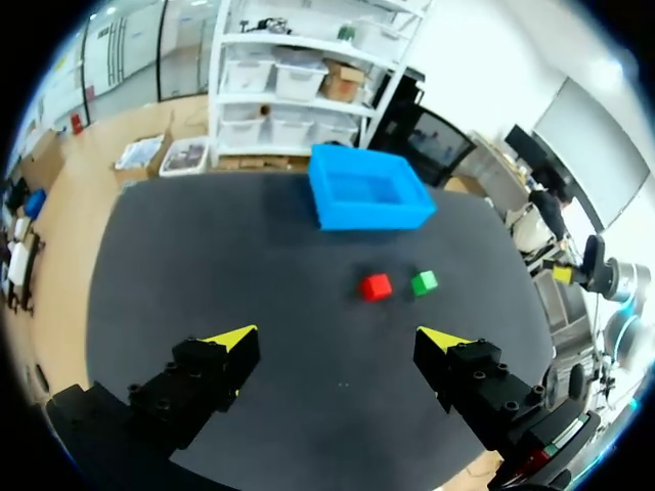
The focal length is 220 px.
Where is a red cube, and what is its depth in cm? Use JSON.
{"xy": [375, 286], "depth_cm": 30.5}
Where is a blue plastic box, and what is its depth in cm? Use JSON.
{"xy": [368, 214], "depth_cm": 35.5}
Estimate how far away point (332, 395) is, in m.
0.231
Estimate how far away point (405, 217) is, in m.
0.390
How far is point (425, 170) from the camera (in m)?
1.178
